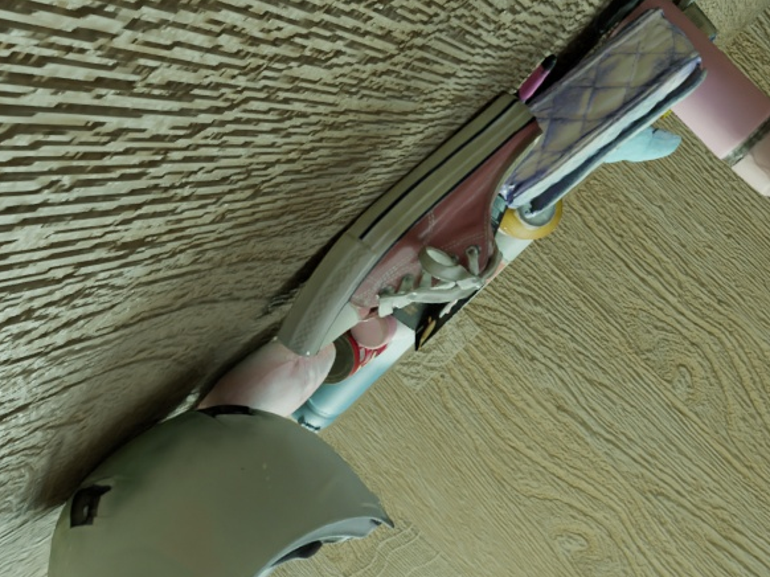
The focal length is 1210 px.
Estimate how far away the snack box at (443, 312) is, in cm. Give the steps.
Edges: (397, 318), (507, 209)
Physical size parallel to the image plane ≈ 14.2 cm
Size in pixels = √((507 − 397)² + (318 − 209)²) = 155 px
Distance = focal length × physical size / size in pixels = 1210 × 14.2 / 155 = 110.9 cm
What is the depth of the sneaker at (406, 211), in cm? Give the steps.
Edges: (515, 94), (281, 343)
Physical size parallel to the image plane ≈ 23.6 cm
Size in pixels = √((515 − 281)² + (343 − 94)²) = 342 px
Distance = focal length × physical size / size in pixels = 1210 × 23.6 / 342 = 83.5 cm
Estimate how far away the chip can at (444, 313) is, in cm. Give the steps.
Edges: (417, 347), (543, 227)
Physical size parallel to the image plane ≈ 20.9 cm
Size in pixels = √((543 − 417)² + (347 − 227)²) = 174 px
Distance = focal length × physical size / size in pixels = 1210 × 20.9 / 174 = 145.3 cm
